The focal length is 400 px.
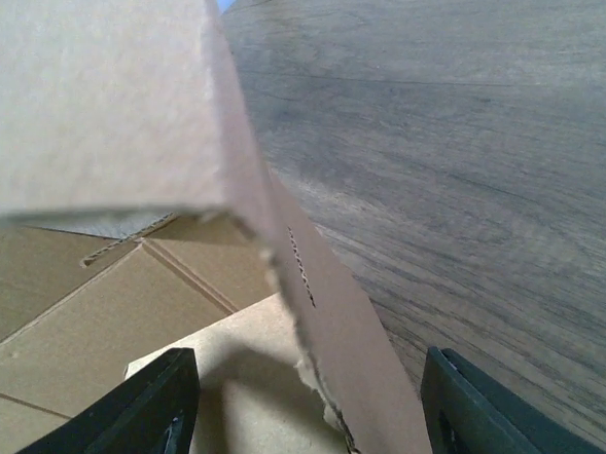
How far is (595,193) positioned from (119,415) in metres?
0.22

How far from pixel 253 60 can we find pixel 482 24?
26.5 cm

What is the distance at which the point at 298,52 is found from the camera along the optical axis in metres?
0.43

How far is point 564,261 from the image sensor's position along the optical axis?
182mm

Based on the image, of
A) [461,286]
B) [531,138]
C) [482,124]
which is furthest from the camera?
[482,124]

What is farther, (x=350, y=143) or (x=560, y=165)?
(x=350, y=143)

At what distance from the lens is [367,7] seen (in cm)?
41.6

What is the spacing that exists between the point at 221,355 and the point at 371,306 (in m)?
0.11

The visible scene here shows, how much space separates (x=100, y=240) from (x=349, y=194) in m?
0.17

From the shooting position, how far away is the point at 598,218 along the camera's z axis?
186 mm

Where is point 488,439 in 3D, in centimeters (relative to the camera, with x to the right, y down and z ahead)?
(3.2, 3.6, 6.8)

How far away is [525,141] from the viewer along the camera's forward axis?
0.23 meters

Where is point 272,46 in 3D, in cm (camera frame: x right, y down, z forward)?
(-3.7, -21.5, 47.6)

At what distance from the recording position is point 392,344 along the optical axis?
200mm

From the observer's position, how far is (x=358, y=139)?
0.994ft

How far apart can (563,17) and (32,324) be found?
355mm

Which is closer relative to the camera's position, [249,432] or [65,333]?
[249,432]

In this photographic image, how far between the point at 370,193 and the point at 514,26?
16.8 centimetres

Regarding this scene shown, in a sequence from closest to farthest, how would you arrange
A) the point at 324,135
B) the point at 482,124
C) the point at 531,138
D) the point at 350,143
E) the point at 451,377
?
the point at 451,377
the point at 531,138
the point at 482,124
the point at 350,143
the point at 324,135

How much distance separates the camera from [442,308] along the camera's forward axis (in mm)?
198

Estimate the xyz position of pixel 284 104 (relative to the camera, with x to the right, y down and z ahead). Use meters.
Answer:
(-0.018, -0.118, 0.386)

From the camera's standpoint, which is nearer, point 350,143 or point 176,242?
point 176,242

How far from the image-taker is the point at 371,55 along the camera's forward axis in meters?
0.36
